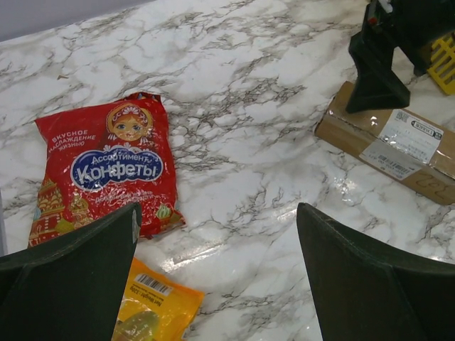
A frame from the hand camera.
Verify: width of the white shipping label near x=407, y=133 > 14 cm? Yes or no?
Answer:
No
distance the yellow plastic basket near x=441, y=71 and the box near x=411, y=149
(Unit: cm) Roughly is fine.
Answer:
Roughly 22 cm
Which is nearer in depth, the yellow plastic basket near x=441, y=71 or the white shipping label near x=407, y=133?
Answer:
The white shipping label
